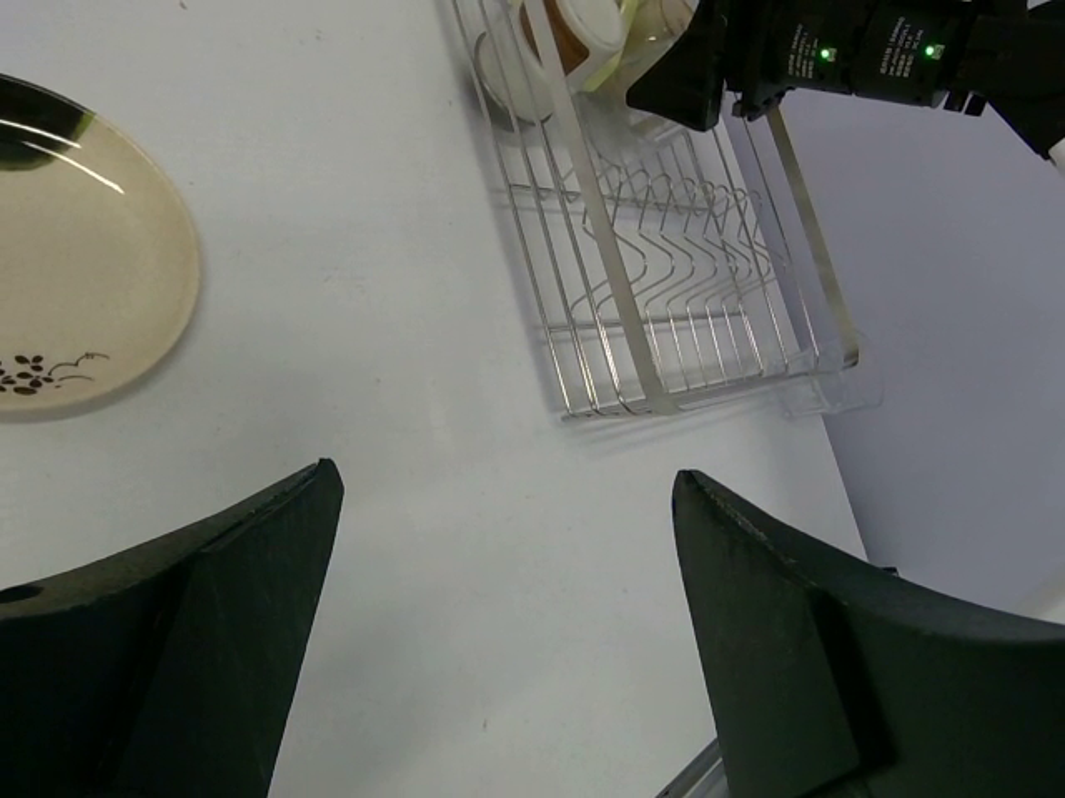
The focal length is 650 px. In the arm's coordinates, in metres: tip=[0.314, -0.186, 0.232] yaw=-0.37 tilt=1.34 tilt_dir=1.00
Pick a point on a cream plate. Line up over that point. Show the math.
Cream plate: at (84, 283)
Going straight down, the gripper lands at: (221, 571)
Gap right in the image ≈ -0.085 m
Gap up in the image ≈ 0.122 m
Image right, in the arm's axes = (cos(yaw), sin(yaw)) = (cos(-0.37), sin(-0.37)) = (0.932, -0.362)
Image up, in the arm's axes = (-sin(yaw), cos(yaw)) = (0.362, 0.932)
Move = gap right × image right + gap up × image up = -0.085 × (0.932, -0.362) + 0.122 × (0.362, 0.932) = (-0.035, 0.144) m
New position = tip + move = (0.314, -0.186) + (-0.035, 0.144) = (0.279, -0.042) m
Length of the move = √((-0.035)² + 0.144²) = 0.148 m
Lined up before moving (within 0.02 m)? 0.148 ≥ 0.02, so no
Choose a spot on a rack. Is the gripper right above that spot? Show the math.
Rack: at (631, 318)
Going straight down, the gripper lands at: (221, 571)
Gap right in the image ≈ 0.172 m
Gap up in the image ≈ 0.152 m
Image right, in the arm's axes = (cos(yaw), sin(yaw)) = (cos(-0.37), sin(-0.37)) = (0.932, -0.362)
Image up, in the arm's axes = (-sin(yaw), cos(yaw)) = (0.362, 0.932)
Move = gap right × image right + gap up × image up = 0.172 × (0.932, -0.362) + 0.152 × (0.362, 0.932) = (0.215, 0.079) m
New position = tip + move = (0.314, -0.186) + (0.215, 0.079) = (0.529, -0.107) m
Length of the move = √(0.215² + 0.079²) = 0.229 m
Lined up (within 0.02 m)? 0.229 ≥ 0.02, so no
